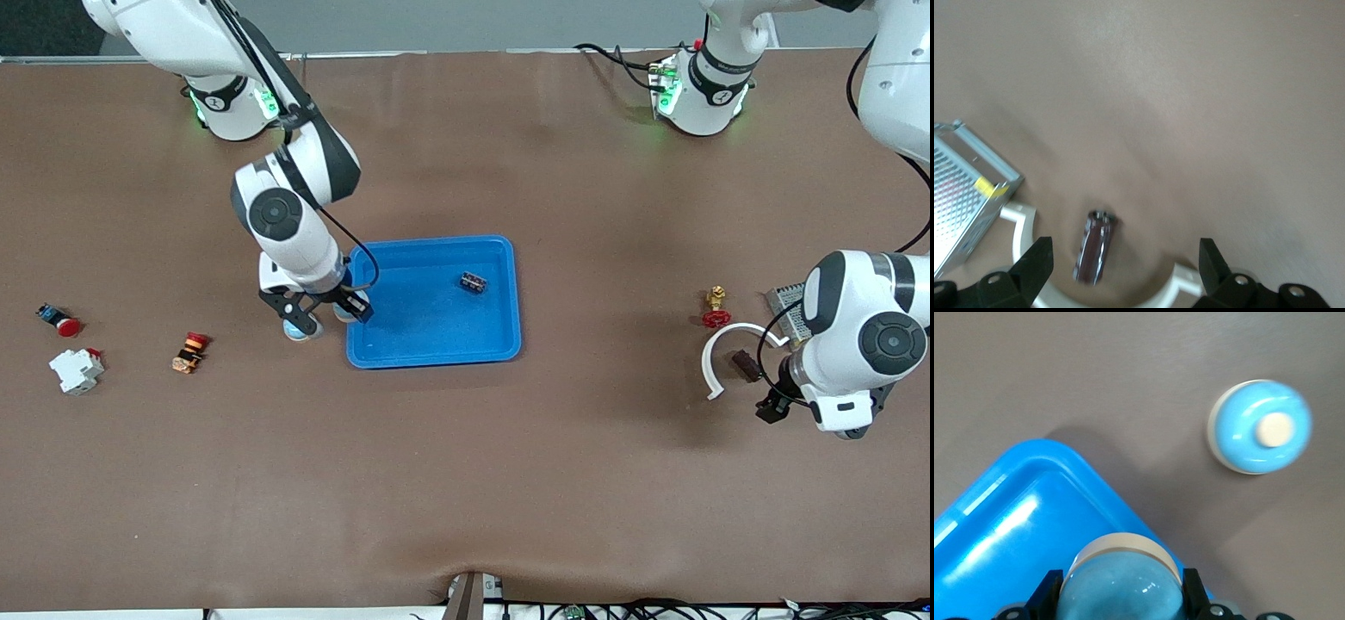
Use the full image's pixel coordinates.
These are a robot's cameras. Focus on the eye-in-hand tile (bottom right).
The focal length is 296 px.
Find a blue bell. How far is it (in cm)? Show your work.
Pixel: (1121, 592)
Opposite edges: (1059, 593), (1182, 593)
Apparent size = 1182 - 1059 = 123 px
Real size ≈ 5.3 cm
Depth = focal length * real size / apparent size = 296 * 5.3 / 123 = 12.8 cm
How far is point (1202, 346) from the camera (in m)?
0.204
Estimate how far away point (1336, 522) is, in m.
0.221
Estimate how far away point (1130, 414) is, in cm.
21.2
